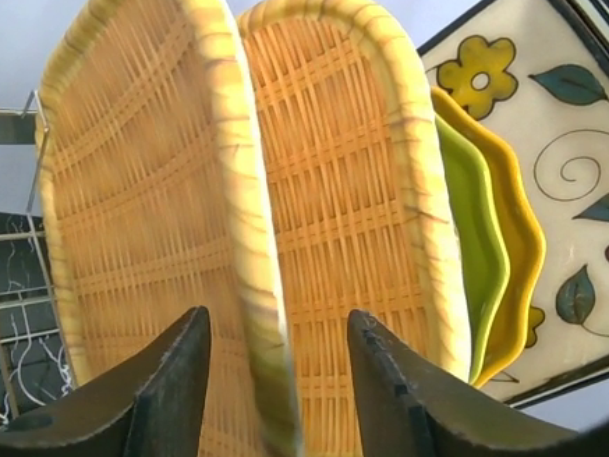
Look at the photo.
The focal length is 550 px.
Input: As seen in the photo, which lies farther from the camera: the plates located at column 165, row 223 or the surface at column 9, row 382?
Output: The surface at column 9, row 382 is further away.
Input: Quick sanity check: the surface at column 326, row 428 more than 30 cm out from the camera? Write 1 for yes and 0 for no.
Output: 0
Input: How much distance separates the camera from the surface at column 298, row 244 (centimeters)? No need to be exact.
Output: Estimated at 23 cm.
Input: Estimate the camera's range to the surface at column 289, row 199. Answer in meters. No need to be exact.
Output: It's about 0.24 m away.
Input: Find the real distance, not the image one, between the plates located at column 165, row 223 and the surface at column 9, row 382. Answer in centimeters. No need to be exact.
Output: About 44 cm.
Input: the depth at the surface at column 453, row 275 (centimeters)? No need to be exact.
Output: Roughly 18 cm.
